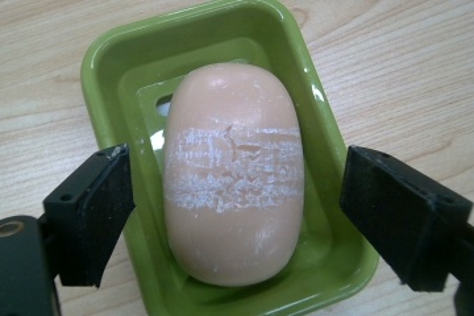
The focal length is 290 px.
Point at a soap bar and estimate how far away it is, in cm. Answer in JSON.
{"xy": [233, 150], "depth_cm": 10.6}
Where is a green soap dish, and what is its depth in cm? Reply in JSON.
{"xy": [141, 57], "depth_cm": 12.2}
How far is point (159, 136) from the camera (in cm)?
13.2
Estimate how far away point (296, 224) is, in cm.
11.0
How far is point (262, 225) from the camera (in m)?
0.104
